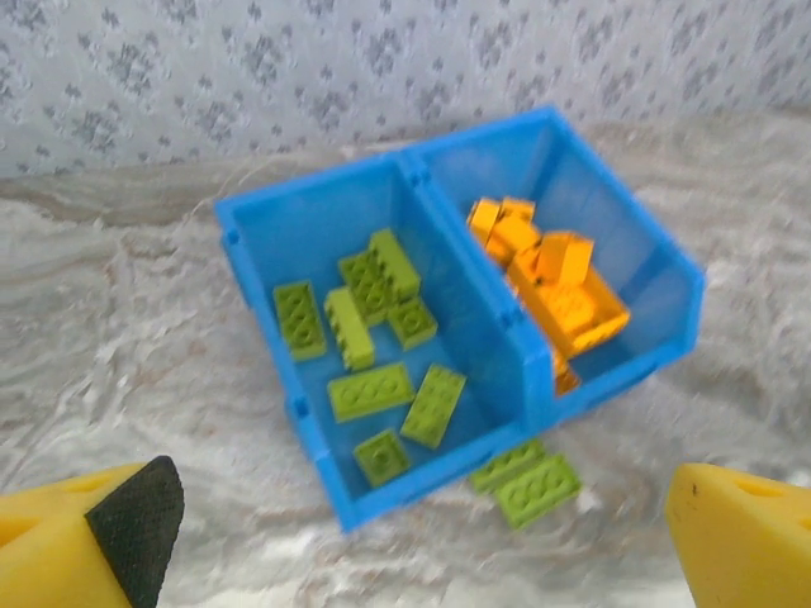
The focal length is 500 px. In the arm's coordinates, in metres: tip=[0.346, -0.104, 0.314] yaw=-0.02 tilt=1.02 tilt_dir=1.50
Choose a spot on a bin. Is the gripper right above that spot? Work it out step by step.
Bin: at (470, 304)
Going straight down, the gripper lands at: (383, 584)
Gap right in the image ≈ 0.056 m
Gap up in the image ≈ 0.174 m
Image right, in the arm's axes = (cos(yaw), sin(yaw)) = (cos(-0.02), sin(-0.02)) = (1.000, -0.020)
Image up, in the arm's axes = (-sin(yaw), cos(yaw)) = (0.020, 1.000)
Move = gap right × image right + gap up × image up = 0.056 × (1.000, -0.020) + 0.174 × (0.020, 1.000) = (0.059, 0.173) m
New position = tip + move = (0.346, -0.104) + (0.059, 0.173) = (0.405, 0.069) m
Distance to move = √(0.059² + 0.173²) = 0.183 m
Lined up (within 0.02 m)? 0.183 ≥ 0.02, so no
